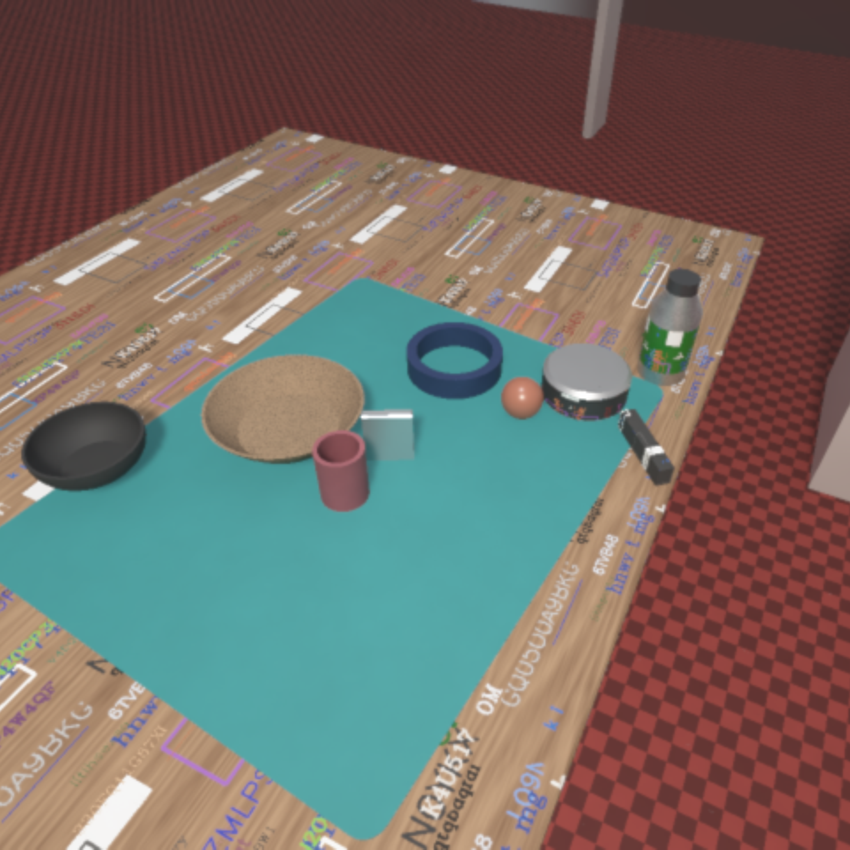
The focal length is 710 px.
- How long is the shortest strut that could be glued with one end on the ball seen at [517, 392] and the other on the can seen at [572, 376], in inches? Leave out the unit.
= 0.3
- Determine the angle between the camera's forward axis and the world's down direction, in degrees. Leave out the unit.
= 47
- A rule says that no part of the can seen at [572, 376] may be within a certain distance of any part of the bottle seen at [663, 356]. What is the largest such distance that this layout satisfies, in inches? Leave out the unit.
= 1.1
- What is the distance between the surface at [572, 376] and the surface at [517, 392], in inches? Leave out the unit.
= 2.3
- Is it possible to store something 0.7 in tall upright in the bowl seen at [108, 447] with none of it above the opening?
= yep
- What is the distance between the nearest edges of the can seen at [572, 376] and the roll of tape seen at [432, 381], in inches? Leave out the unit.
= 1.7
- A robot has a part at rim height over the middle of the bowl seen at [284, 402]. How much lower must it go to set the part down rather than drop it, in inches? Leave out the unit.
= 1.1
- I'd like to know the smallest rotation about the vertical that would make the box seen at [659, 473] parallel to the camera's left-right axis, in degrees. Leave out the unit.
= 77
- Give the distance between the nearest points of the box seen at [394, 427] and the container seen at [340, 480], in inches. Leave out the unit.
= 0.8
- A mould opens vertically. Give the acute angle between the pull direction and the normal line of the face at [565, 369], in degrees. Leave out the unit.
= 0
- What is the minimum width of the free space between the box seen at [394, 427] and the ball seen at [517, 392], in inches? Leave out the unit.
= 3.6
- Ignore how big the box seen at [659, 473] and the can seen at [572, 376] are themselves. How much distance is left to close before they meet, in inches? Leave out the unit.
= 0.4
